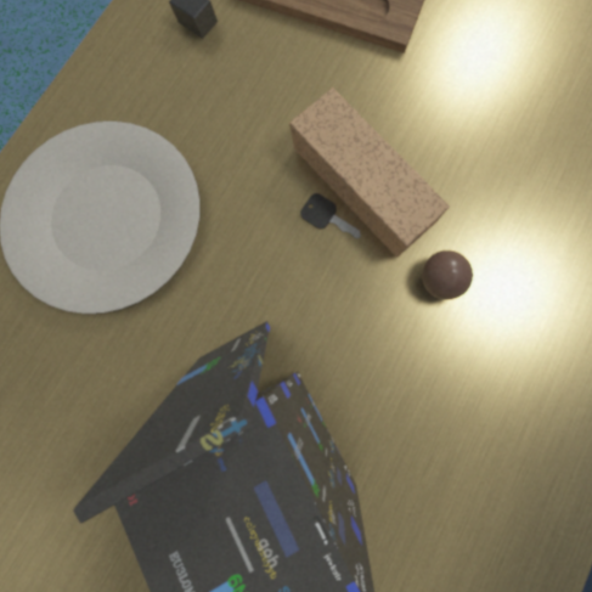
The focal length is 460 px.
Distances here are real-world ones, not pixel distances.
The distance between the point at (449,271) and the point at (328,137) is 13.7 cm.
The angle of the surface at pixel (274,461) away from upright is 90°.
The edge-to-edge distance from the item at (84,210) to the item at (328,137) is 8.8 cm.
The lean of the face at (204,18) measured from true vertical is 0°.
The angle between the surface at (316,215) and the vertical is 90°.
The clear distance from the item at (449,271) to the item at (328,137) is 1.7 cm.
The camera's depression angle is 82°.
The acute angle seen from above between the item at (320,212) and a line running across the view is 34°.
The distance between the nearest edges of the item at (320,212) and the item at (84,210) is 8.3 cm.
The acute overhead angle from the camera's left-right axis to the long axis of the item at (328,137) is 49°.
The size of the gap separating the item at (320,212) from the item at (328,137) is 0.8 cm.
